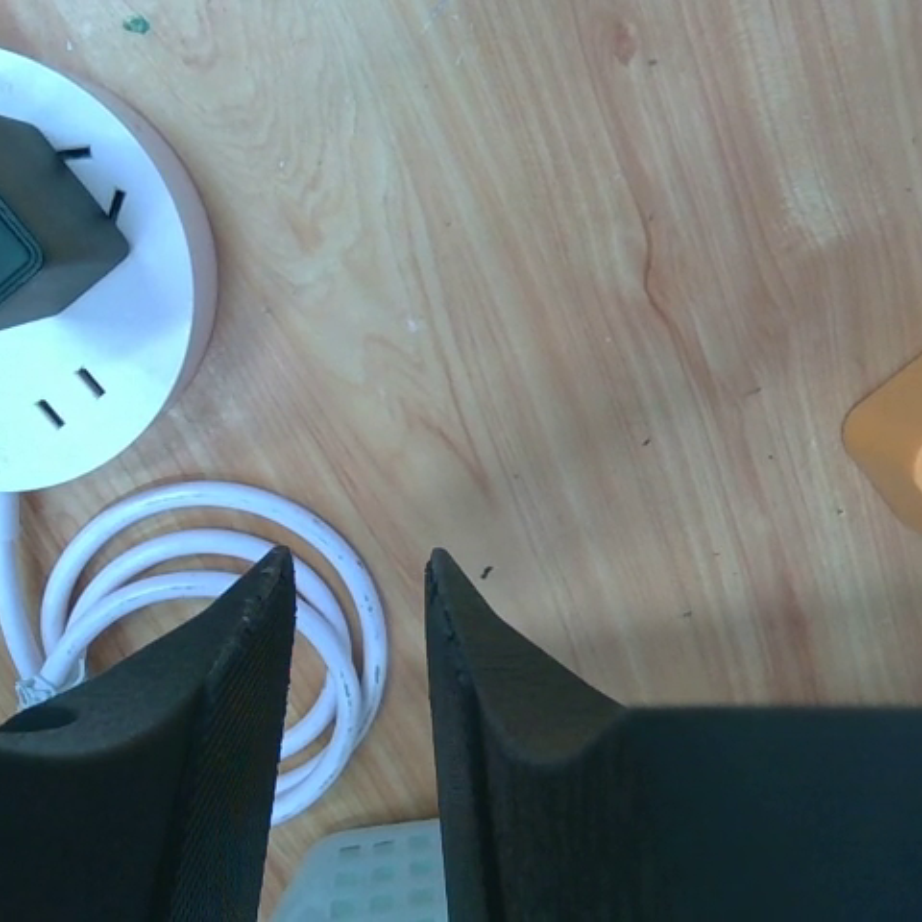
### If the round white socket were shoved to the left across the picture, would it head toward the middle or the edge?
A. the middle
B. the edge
B. the edge

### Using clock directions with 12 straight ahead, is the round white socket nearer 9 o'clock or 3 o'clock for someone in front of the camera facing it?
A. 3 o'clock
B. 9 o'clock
A. 3 o'clock

